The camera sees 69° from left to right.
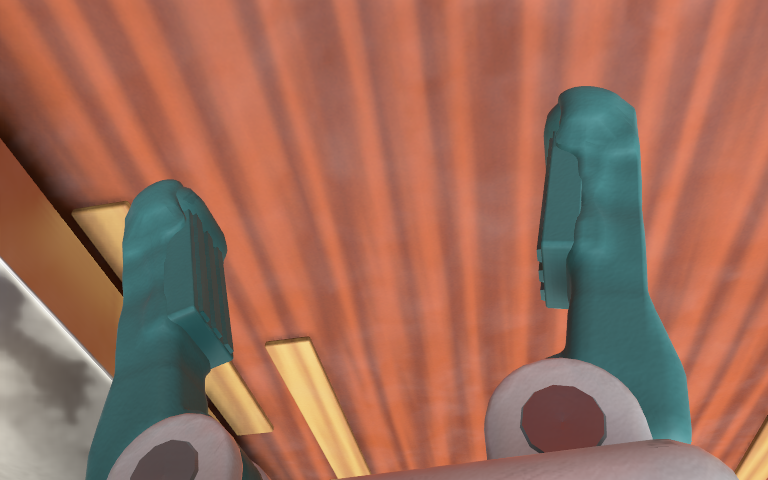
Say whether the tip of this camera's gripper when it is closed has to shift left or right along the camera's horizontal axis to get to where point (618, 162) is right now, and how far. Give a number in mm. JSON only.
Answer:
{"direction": "right", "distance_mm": 42}

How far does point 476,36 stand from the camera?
0.27 m

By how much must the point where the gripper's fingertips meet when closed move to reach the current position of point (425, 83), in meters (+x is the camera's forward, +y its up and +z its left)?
(0.161, 0.065, -0.024)

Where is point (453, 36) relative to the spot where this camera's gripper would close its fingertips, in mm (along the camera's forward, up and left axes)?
(144, 83, -36)

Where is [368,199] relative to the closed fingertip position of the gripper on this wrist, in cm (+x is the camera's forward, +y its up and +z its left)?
(21.2, 1.0, 0.7)

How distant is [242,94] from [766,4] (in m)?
0.25

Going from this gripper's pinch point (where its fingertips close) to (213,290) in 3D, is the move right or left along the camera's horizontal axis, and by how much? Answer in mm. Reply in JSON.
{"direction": "left", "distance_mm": 30}

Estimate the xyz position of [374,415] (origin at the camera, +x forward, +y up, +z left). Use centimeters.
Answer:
(51.1, -16.1, 0.9)

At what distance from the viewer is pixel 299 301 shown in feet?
1.31

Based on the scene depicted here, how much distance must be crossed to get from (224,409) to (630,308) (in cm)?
46.9

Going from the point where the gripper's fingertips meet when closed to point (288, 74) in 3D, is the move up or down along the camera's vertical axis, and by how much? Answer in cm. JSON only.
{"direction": "up", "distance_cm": 6.8}

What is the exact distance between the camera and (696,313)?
415 mm

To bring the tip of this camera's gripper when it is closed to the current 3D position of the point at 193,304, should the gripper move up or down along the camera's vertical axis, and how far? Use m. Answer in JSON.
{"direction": "down", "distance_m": 0.025}

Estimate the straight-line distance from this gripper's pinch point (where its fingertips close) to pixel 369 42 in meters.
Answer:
0.17

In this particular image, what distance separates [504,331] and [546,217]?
1.156 ft

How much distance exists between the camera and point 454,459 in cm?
57.5

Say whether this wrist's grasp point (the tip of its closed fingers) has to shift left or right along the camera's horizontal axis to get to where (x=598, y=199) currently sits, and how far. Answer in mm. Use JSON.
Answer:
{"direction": "right", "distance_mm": 37}

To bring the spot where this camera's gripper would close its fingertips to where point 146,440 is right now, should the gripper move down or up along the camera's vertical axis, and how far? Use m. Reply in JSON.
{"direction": "down", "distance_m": 0.041}

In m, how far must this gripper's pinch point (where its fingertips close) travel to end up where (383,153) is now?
0.19

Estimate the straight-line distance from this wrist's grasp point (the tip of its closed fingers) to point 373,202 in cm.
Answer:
21.4
